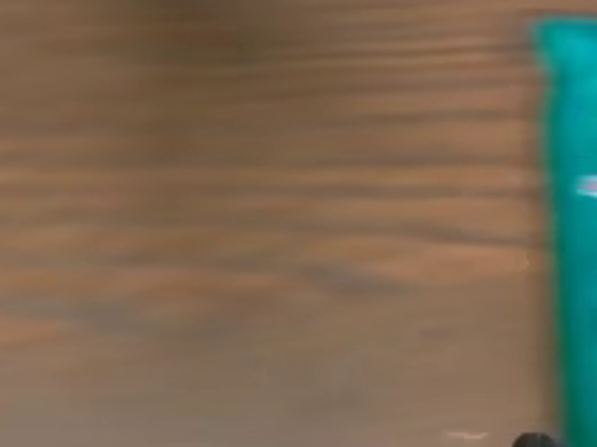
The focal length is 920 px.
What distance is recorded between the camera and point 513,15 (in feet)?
1.171

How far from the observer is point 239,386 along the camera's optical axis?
1.044 ft

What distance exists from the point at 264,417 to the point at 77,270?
81 millimetres

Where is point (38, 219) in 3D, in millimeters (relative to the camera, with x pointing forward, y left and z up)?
(319, 92, 2)

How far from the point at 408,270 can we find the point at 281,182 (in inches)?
2.17

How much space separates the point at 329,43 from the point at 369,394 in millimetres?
129

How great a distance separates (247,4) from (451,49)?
0.261ft

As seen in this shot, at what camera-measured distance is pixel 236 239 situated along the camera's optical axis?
1.073 ft

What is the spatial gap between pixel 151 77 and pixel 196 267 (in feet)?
0.236

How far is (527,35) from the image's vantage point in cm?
35.6

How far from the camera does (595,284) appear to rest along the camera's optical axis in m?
0.327

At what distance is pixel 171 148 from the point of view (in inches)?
12.98

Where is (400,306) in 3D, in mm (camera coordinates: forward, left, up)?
(330, -35, -29)

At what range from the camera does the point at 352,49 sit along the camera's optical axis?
346 millimetres

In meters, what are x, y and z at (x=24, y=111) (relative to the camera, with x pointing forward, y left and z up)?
(0.325, 0.099, 0.040)

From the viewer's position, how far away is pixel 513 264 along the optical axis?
0.339 metres

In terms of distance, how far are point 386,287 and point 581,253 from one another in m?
0.069

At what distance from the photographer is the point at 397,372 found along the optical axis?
326 mm
